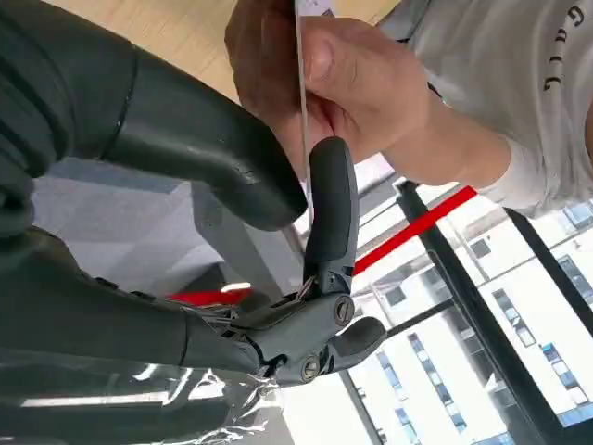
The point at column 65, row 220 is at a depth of 1.95 m.
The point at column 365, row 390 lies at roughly 3.79 m from the camera.
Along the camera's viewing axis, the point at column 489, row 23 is 0.73 m out.
